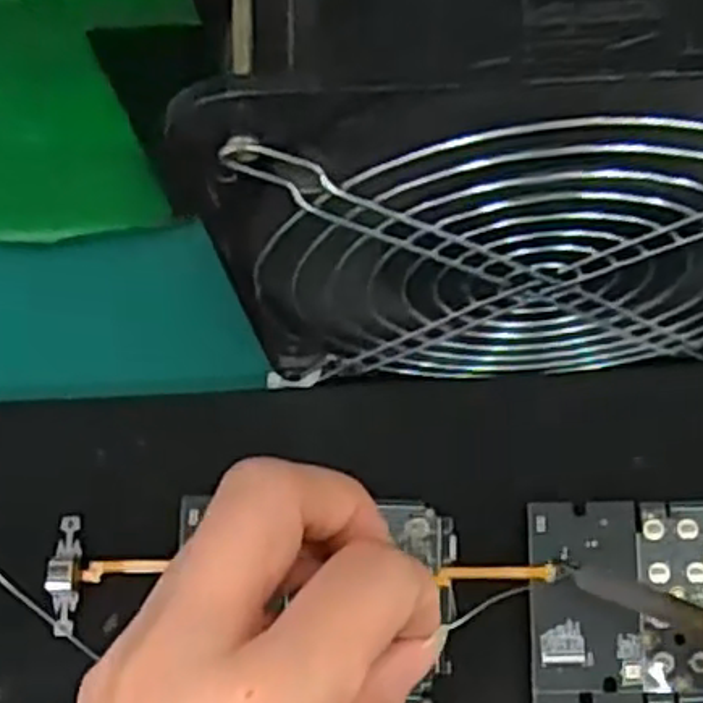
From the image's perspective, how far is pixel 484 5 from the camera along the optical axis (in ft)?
0.563

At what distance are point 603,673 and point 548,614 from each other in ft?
0.075

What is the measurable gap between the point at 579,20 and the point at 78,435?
0.193 meters

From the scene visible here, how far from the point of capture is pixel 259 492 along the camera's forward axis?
194 millimetres

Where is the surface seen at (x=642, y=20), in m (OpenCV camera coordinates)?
(0.048, -0.053, 0.164)

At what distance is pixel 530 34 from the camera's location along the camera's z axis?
0.167 m

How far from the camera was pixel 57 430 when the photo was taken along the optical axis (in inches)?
11.59

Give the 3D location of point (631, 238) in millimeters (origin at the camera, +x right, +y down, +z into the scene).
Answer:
(61, -24, 211)

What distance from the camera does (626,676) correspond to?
254 millimetres

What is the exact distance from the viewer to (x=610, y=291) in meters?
0.241

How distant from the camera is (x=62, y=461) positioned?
0.953 feet

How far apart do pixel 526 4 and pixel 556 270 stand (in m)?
0.071

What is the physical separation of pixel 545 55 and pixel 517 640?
0.164 m

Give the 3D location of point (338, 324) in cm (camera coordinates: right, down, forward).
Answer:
(-0.3, -0.6, 26.7)

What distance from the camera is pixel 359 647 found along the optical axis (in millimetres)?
177

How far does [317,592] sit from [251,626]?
0.015m

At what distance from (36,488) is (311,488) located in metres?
0.121

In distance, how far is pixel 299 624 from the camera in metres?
0.174
